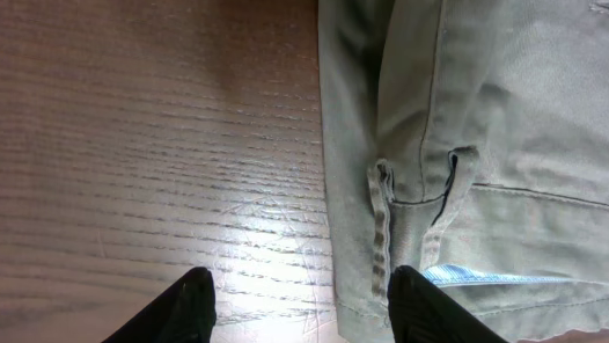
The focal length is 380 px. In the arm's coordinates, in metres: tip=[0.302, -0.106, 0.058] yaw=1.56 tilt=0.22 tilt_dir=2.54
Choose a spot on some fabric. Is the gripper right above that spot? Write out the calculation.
Fabric: pixel (493, 44)
Where the gripper would land: (281, 188)
Error right in the picture ≈ 0.081 m
Error up in the picture ≈ 0.060 m
Picture right, in the arm's axes = (cos(yaw), sin(yaw)) = (cos(1.56), sin(1.56)) = (0.011, 1.000)
Picture up, in the arm's axes = (-sin(yaw), cos(yaw)) = (-1.000, 0.011)
Move = error right · picture right + error up · picture up = 0.081 · (0.011, 1.000) + 0.060 · (-1.000, 0.011) = (-0.059, 0.082) m
Goal = tip + move = (0.302, -0.106) + (-0.059, 0.082) = (0.243, -0.024) m
Distance to move = √((-0.059)² + 0.082²) = 0.101 m
Lined up (within 0.02 m)? 0.101 ≥ 0.02, so no
